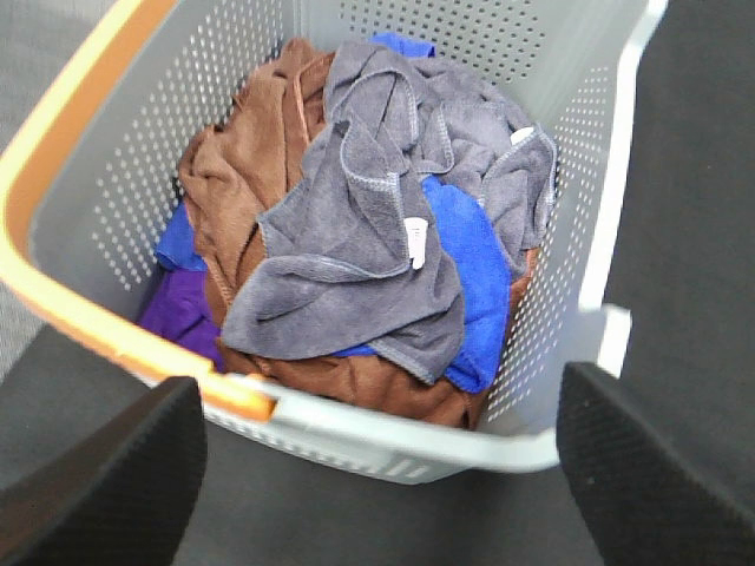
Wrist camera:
Which way must you shift to be aligned with the brown cloth @ column 240, row 168: left or right? Tell me briefly.
From what I can see, left.

What's the lateral misalignment of the grey perforated basket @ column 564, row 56 relative to the jaws? Tell me briefly.
Around 15.1 centimeters right.

Gripper needs to go left or right to reach the blue cloth @ column 174, row 252? Answer in a sentence.
The answer is left.

In the wrist cam view, is the grey perforated basket up or down from where the gripper points, and by how much? Answer in a sentence.
Moving 5.7 centimeters up aligns it.

How far past the fingertips, in the pointing direction, is the blue cloth @ column 174, row 252? Tell me briefly.
26.8 centimeters or so.

